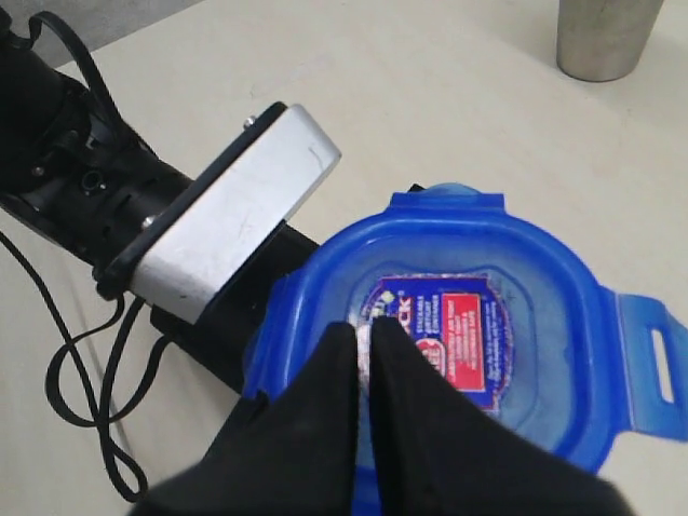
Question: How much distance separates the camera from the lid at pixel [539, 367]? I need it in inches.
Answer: It's 4.8 inches away.

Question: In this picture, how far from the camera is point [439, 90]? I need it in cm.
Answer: Somewhere near 46.1 centimeters.

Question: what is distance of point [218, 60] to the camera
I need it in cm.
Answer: That's 54.1 centimeters.

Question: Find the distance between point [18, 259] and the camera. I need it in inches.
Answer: It's roughly 17.0 inches from the lens.

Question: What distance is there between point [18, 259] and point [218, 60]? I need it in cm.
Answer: I get 26.7 centimeters.

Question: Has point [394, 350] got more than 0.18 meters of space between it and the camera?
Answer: No

